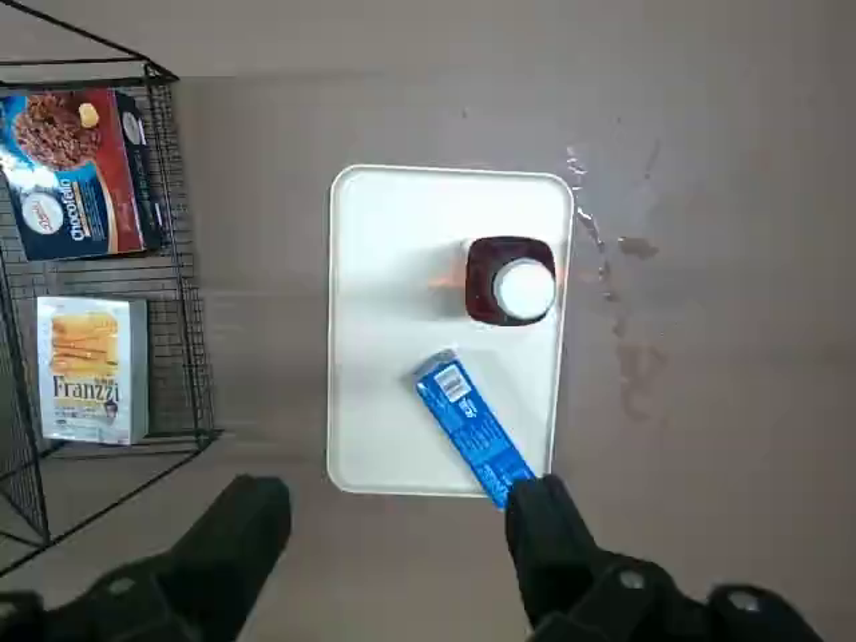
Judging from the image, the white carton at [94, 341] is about 155 mm long.
